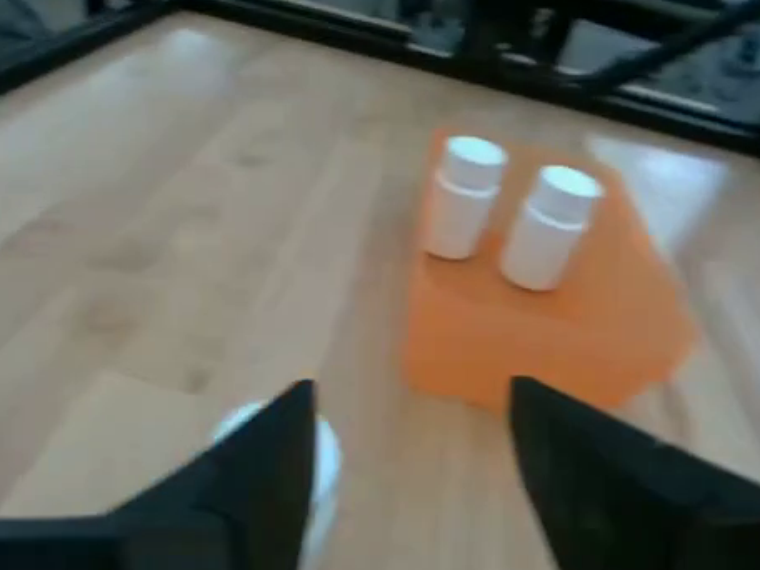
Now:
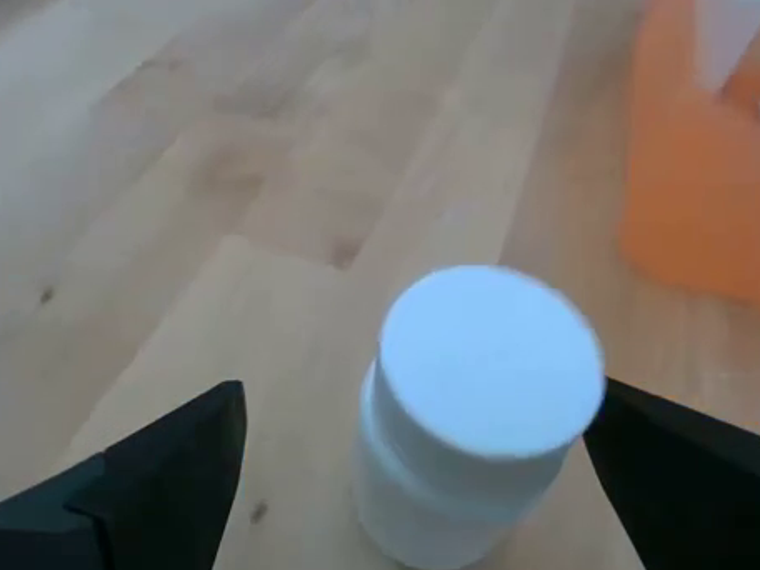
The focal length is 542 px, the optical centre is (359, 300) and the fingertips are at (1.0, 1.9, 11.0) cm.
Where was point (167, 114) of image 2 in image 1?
[50, 269]
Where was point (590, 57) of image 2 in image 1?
[390, 216]
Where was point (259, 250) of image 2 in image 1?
[129, 383]
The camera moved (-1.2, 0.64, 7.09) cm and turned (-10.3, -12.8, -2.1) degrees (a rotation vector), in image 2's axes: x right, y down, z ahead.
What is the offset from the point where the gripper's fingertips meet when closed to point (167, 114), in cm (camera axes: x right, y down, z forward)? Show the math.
Same point in image 1: (50, 269)
Lens distortion: small
Corrected for the turn = (50, 269) rotated by (10.3, 12.8, 2.1) degrees = (192, 168)
Parallax in y = 168 - 114 = 54 px
Pixels from centre = 168 - 300 = -132 px
Depth = (focal length × move down - pixels from centre × move ahead) / parallax = (542 × 0.64 - (-132) × 7.09) / 54 = (346.88 - (-935.88)) / 54 = 1282.76 / 54 = 23.8 cm
Right of the camera = (x - centre x) × depth / focal length = (167 - 359) × 23.8 / 542 = -8.4 cm
Down from the camera = (y - centre y) × depth / focal length = (114 - 300) × 23.8 / 542 = -8.2 cm
From the fingertips = (right, down, depth) - fingertips = (-8.4, -8.2, 23.8) - (1.0, 1.9, 11.0) = (-9.4, -10.1, 12.8) cm
Would the fingertips close on that exact spot? no
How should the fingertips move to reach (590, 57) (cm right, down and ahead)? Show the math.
Same point in image 1: (390, 216)
Lens distortion: small
Corrected for the turn = (390, 216) rotated by (10.3, 12.8, 2.1) degrees = (525, 110)
Parallax in x = 525 - 590 = -65 px
Pixels from centre = 525 - 359 = 166 px
Depth = (focal length × move right - pixels from centre × move ahead) / parallax = (542 × (-1.2) - 166 × 7.09) / (-65) = (-650.4 - 1176.94) / (-65) = -1827.34 / (-65) = 28.1 cm
Right of the camera ≈ 12.2 cm
Down from the camera ≈ -12.8 cm
From the fingertips = (right, down, depth) - fingertips = (12.2, -12.8, 28.1) - (1.0, 1.9, 11.0) = (11.2, -14.7, 17.1) cm
Would the fingertips close on that exact spot? no
